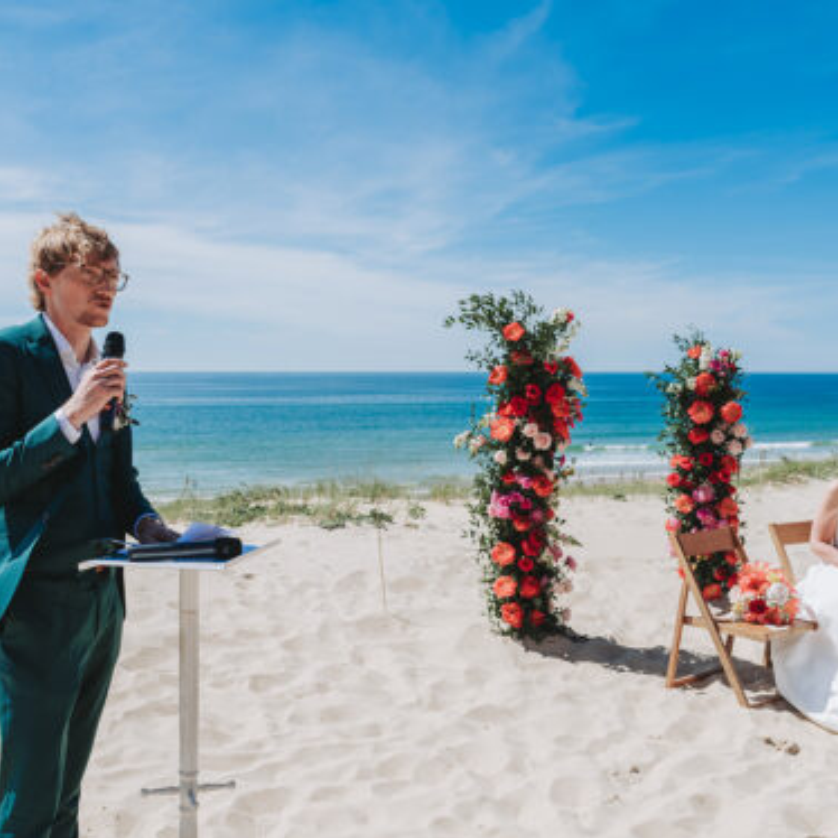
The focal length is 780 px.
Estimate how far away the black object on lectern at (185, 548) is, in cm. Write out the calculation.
Edge pixels: (126, 556), (244, 547)
Real span ≈ 29.2 cm
Span in pixels = √((244 − 126)² + (556 − 547)²) = 118 px
Distance = focal length × real span / span in pixels = 780 × 29.2 / 118 = 193.0 cm
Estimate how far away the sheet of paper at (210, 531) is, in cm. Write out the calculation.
Edge pixels: (179, 537), (234, 534)
Real span ≈ 14.1 cm
Span in pixels = √((234 − 179)² + (537 − 534)²) = 55 px
Distance = focal length × real span / span in pixels = 780 × 14.1 / 55 = 200.0 cm
